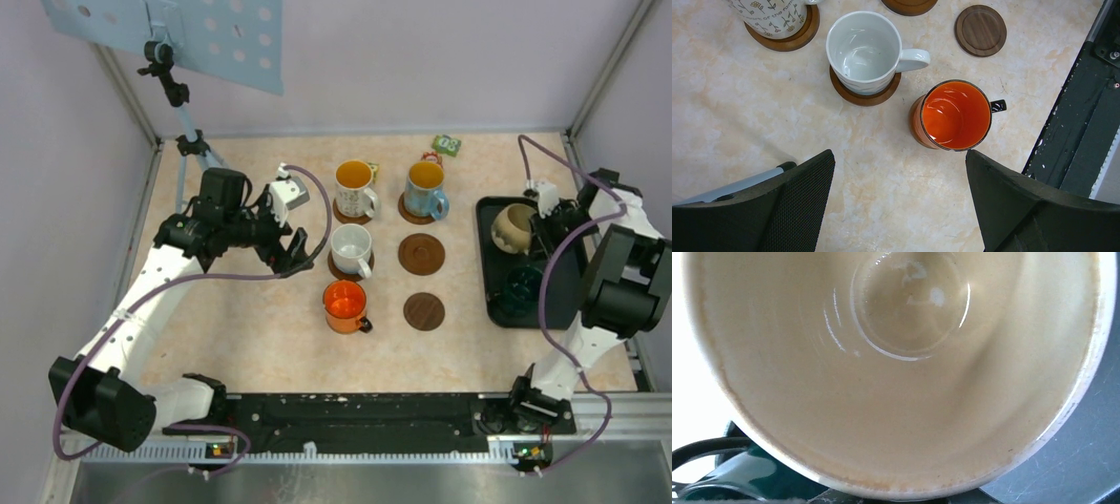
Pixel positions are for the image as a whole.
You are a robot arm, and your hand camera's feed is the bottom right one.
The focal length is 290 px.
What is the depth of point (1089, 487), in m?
0.180
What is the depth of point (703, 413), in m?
0.231
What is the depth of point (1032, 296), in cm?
9.5
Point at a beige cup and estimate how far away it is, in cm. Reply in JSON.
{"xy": [900, 346], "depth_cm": 14.2}
